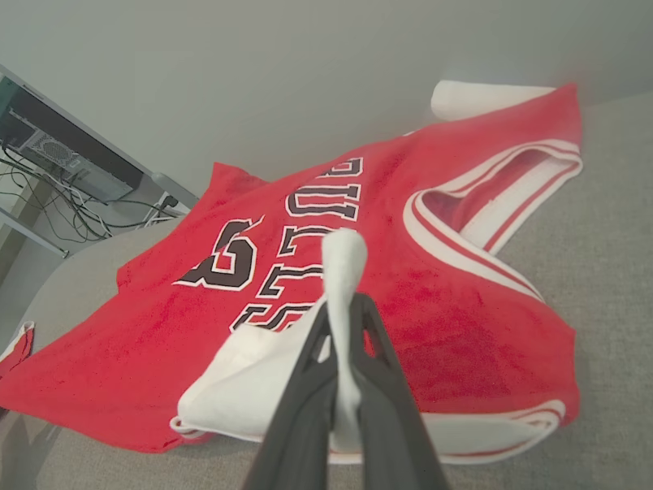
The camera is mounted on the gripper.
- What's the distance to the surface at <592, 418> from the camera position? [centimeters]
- Around 16.8 centimeters.
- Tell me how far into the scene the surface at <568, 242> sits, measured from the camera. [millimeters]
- Around 216 millimeters.
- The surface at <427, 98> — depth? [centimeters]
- Around 49.1 centimeters.
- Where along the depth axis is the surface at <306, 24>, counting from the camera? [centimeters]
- Around 44.0 centimeters.
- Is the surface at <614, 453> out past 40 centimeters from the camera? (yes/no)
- No.
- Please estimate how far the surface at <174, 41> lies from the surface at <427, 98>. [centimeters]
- Around 32.1 centimeters.
